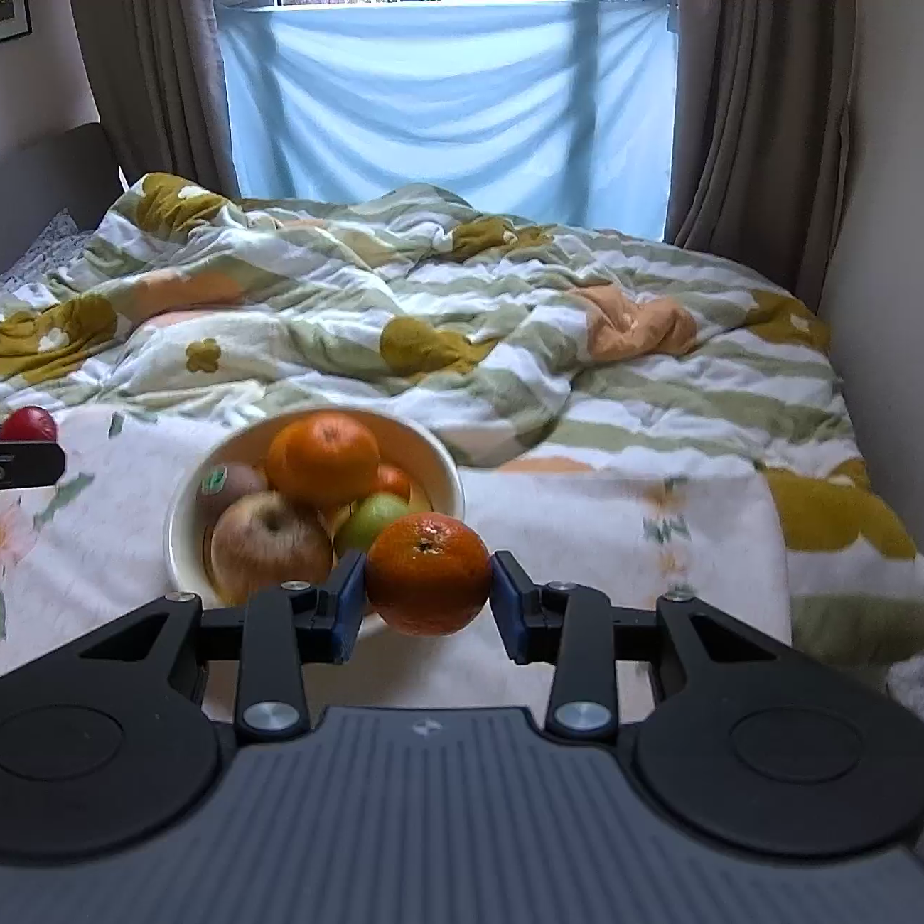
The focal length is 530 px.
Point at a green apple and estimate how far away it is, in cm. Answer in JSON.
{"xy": [375, 511], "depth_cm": 29.2}
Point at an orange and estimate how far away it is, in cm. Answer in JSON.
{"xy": [426, 566], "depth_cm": 12.3}
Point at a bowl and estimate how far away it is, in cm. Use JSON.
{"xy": [407, 444], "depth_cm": 37.5}
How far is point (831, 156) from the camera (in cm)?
79.1
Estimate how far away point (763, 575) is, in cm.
28.8
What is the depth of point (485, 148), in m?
1.295
